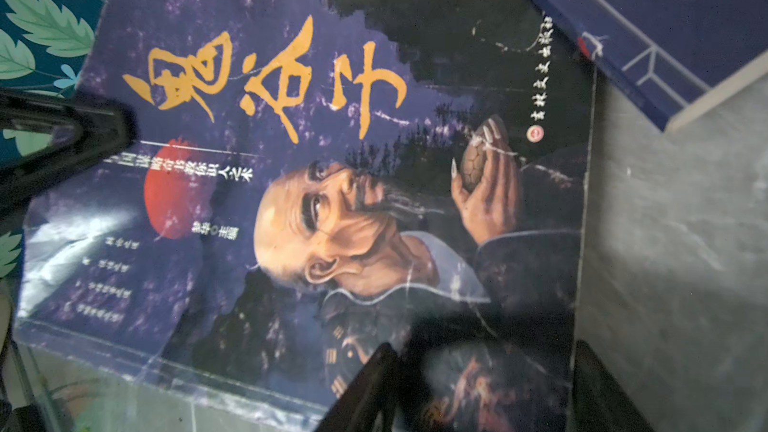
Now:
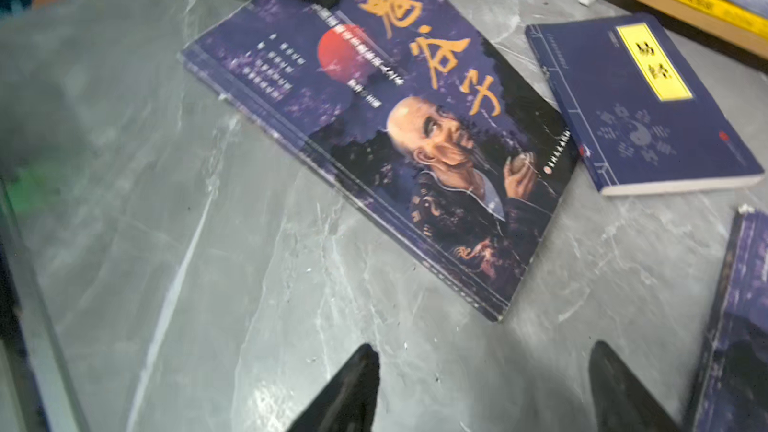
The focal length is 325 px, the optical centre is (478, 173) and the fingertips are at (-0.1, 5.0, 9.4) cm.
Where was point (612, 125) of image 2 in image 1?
out of view
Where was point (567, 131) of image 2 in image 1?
[546, 19]
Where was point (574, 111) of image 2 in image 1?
out of view
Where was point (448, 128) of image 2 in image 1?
[338, 191]
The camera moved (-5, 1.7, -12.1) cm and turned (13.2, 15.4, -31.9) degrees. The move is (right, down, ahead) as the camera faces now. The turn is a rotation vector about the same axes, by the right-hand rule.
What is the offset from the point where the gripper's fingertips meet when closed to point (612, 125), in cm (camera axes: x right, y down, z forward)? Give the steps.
Match in image 1: out of view, so can't triangulate
Depth ≈ 24.0 cm
Right of the camera ≈ 9.9 cm
Down from the camera ≈ -3.3 cm
From the fingertips = (right, down, depth) - fingertips = (9.9, -3.3, 24.0) - (-0.1, 5.0, 9.4) = (10.0, -8.3, 14.6) cm
Would the fingertips close on that exact spot? no
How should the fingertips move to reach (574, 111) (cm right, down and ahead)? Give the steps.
Match in image 1: out of view, so can't triangulate
Depth ≈ 24.5 cm
Right of the camera ≈ 7.2 cm
Down from the camera ≈ -4.4 cm
From the fingertips = (right, down, depth) - fingertips = (7.2, -4.4, 24.5) - (-0.1, 5.0, 9.4) = (7.3, -9.4, 15.1) cm
Would the fingertips close on that exact spot? no
